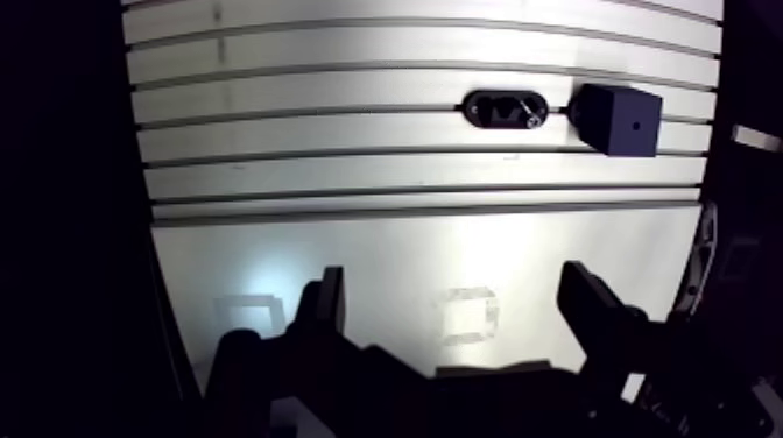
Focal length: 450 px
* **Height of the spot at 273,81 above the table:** 0.000m.
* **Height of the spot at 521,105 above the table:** 0.015m.
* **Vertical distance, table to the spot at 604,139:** 0.058m.
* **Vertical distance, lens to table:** 0.506m.
